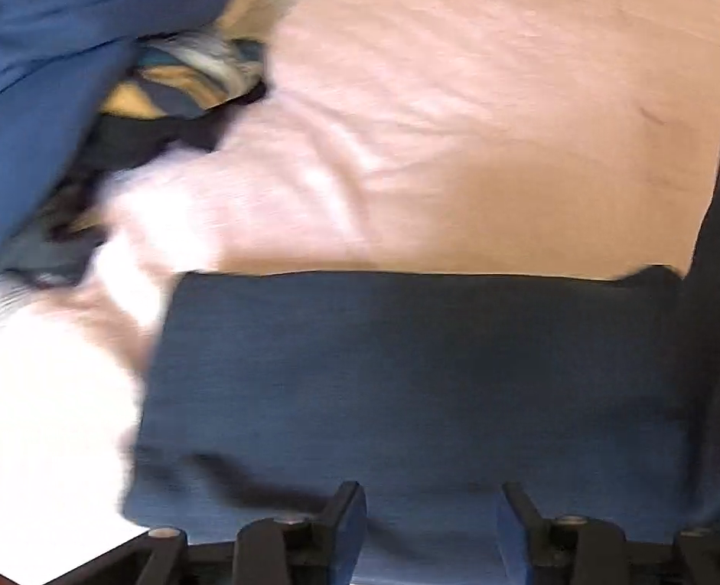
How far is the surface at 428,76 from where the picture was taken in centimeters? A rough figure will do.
63
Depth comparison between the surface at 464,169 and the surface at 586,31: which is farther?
surface at 586,31
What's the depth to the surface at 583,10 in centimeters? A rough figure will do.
80
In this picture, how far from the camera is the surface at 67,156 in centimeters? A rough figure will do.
38
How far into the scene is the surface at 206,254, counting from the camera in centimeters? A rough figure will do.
44
